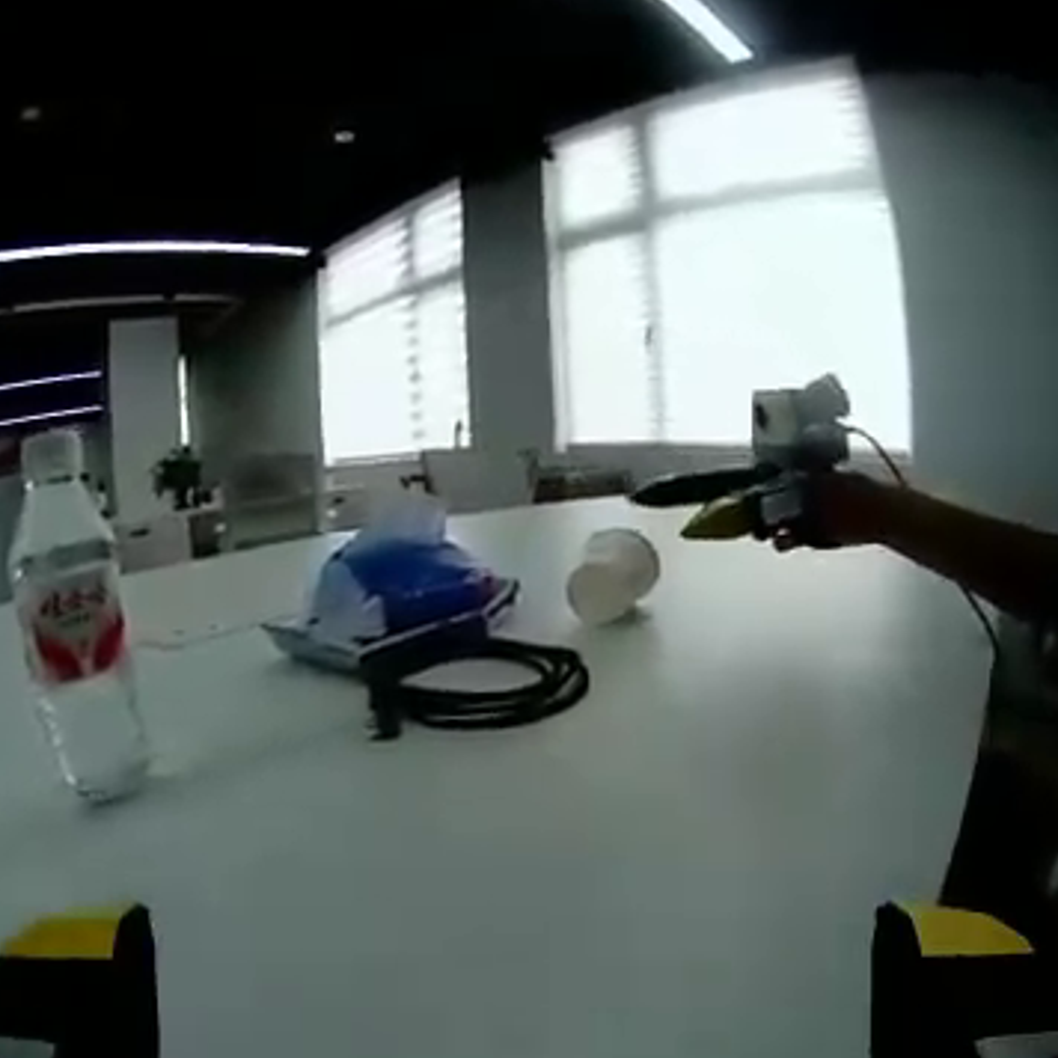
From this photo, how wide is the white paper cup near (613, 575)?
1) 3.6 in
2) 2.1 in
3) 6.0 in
1) 3.6 in
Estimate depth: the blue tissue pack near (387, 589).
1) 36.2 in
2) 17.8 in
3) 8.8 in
2) 17.8 in
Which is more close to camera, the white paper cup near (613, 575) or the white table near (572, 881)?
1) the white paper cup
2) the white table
2) the white table
